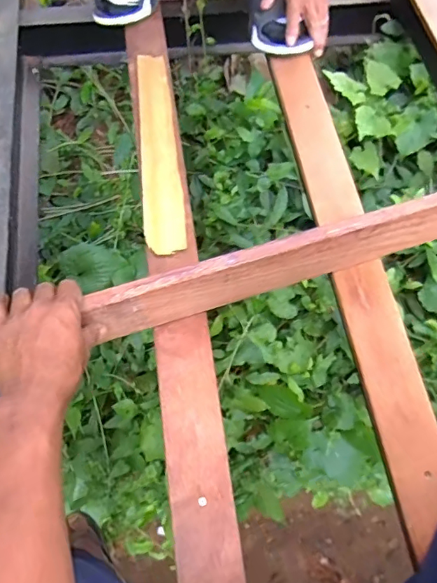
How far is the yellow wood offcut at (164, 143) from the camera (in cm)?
68.3
